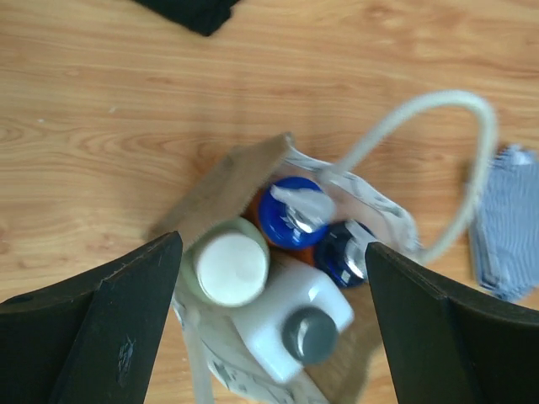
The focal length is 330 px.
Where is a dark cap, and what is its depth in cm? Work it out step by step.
Pixel: (309, 334)
Endpoints: (290, 315), (329, 355)
Size in the image = √((329 - 290)² + (355 - 315)²) = 56 px
Actual size ≈ 3.5 cm
Distance from the camera = focal length × actual size / size in the image = 330 × 3.5 / 56 = 20.6 cm
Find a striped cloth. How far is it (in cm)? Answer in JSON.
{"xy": [504, 229], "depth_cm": 47.2}
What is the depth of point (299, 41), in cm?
39.0
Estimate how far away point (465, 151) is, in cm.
47.1
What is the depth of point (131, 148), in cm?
33.8
